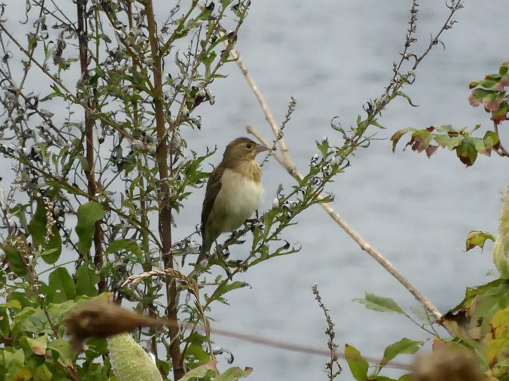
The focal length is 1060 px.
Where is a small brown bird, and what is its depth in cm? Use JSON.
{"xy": [231, 191], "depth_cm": 125.9}
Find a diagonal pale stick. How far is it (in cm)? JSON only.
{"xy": [326, 208], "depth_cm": 101.4}
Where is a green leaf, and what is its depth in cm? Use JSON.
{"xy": [42, 234], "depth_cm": 92.9}
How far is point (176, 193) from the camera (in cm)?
92.0
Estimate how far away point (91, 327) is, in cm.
54.3
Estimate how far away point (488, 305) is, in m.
0.743
